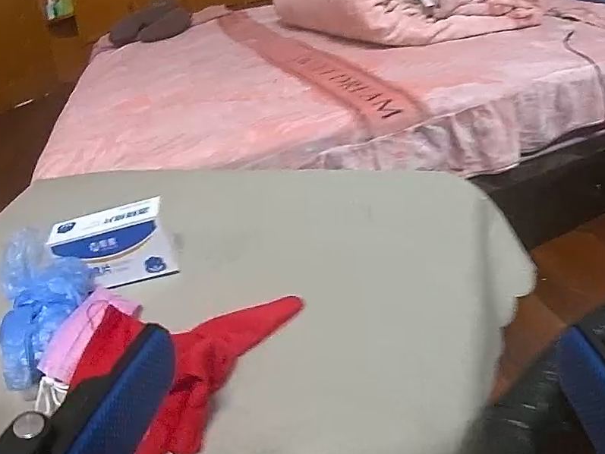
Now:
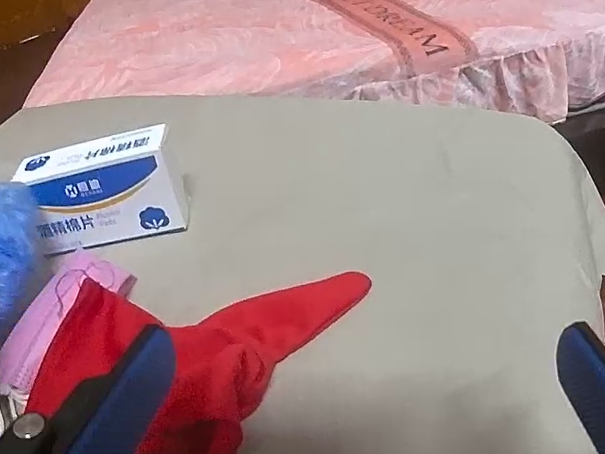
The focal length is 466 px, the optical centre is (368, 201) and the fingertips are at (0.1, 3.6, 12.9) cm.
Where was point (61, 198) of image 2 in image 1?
[87, 252]
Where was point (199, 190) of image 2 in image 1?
[187, 244]
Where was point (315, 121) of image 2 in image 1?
[275, 190]
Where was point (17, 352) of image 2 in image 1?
[59, 355]
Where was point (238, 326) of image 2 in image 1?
[212, 333]
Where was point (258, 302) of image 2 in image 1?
[226, 318]
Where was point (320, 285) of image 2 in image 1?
[269, 306]
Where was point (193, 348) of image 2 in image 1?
[182, 346]
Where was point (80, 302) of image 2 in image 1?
[105, 320]
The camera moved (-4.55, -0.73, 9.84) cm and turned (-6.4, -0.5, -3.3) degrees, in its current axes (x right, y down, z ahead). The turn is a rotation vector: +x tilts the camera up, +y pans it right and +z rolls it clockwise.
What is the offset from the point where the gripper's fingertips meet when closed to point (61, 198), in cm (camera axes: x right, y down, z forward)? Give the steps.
Same point in image 1: (87, 252)
Lens distortion: too large to triangulate
Estimated depth ≈ 22.3 cm
Right of the camera ≈ -17.5 cm
Down from the camera ≈ -0.2 cm
From the fingertips = (right, down, depth) − fingertips = (-17.5, -0.2, 22.3) − (0.1, 3.6, 12.9) = (-17.6, -3.8, 9.4) cm
Is that point where the fingertips would close? no
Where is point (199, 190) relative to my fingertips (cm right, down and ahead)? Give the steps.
Same point in image 1: (187, 244)
Lens distortion: small
Corrected for the turn = (187, 244) rotated by (6.4, 0.5, 3.3) degrees = (191, 181)
Shift in y = 181 − 190 = -9 px, too small to triangulate
Estimated depth ≈ 28.8 cm
Right of the camera ≈ -11.0 cm
Down from the camera ≈ -0.7 cm
From the fingertips = (right, down, depth) − fingertips = (-11.0, -0.7, 28.8) − (0.1, 3.6, 12.9) = (-11.1, -4.3, 15.9) cm
Is that point where the fingertips would close? no
